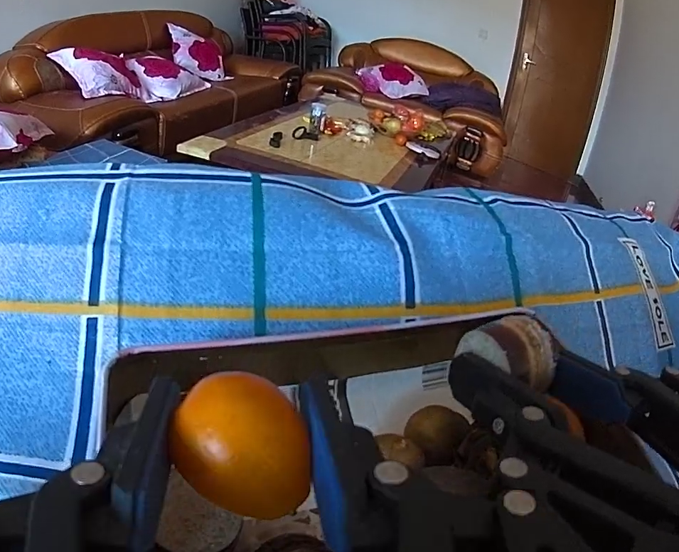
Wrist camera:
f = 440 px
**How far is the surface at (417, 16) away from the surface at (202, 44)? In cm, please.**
About 208.4 cm.

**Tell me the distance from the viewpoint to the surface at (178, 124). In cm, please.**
About 191.8 cm.

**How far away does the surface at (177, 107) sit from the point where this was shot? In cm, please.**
About 196.7 cm.

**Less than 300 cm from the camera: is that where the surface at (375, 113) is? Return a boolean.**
True

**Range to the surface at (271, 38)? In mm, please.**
About 3325 mm.

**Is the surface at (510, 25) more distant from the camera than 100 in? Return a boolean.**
True

